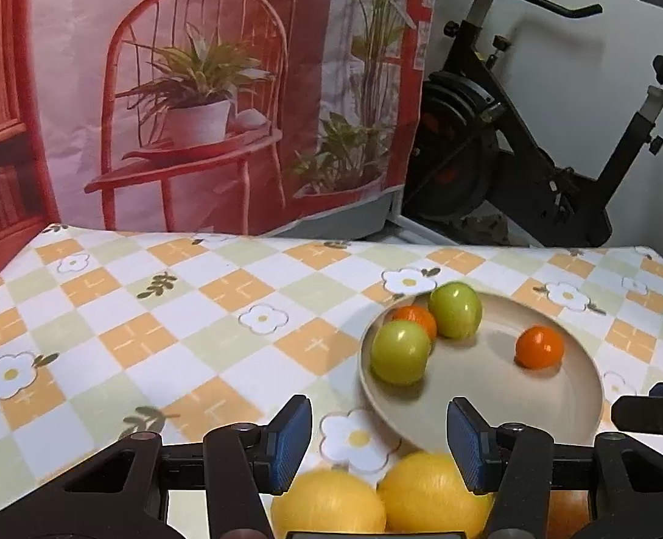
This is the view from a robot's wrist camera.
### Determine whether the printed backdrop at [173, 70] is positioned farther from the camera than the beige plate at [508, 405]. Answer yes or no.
Yes

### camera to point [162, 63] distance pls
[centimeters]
It's about 72.8 centimeters away.

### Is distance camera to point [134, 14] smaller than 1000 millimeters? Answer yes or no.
Yes

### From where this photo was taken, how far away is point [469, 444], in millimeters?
That's 109 millimeters.

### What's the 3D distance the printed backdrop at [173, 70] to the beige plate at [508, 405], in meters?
roughly 0.773 meters

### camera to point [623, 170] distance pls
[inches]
Close to 39.6 inches.

